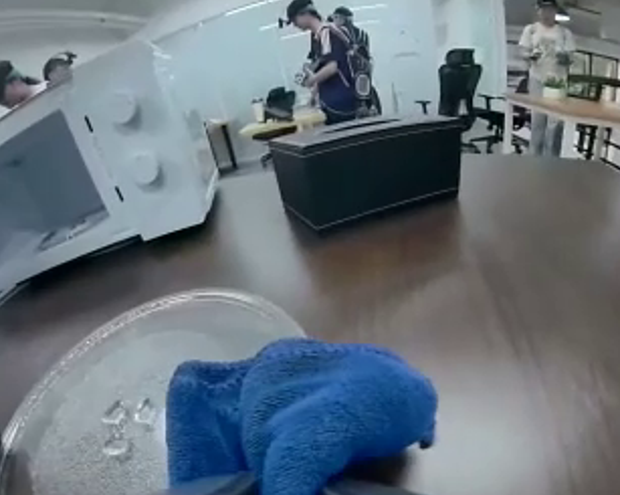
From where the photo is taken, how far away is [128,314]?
253mm

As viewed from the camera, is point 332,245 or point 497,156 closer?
point 332,245

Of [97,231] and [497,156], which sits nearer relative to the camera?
[97,231]

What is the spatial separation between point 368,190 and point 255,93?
4.733 metres

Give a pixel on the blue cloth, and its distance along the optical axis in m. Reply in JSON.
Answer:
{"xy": [297, 407], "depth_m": 0.094}

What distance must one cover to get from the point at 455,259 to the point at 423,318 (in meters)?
0.085

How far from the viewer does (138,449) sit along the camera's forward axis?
5.17 inches

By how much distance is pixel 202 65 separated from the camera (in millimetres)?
4282

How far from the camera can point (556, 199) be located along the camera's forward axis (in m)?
0.353

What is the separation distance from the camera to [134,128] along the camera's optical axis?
339 mm

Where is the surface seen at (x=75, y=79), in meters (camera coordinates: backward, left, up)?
(-0.308, 0.275, 0.223)

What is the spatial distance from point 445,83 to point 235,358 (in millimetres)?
3923

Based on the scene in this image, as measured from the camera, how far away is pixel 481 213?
1.101 ft

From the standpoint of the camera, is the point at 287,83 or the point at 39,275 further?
the point at 287,83

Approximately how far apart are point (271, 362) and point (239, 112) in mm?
4993

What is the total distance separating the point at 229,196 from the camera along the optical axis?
56.3cm

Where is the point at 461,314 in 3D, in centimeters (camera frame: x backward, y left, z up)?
(-20.1, -10.7, -4.3)

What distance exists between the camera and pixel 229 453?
95 mm
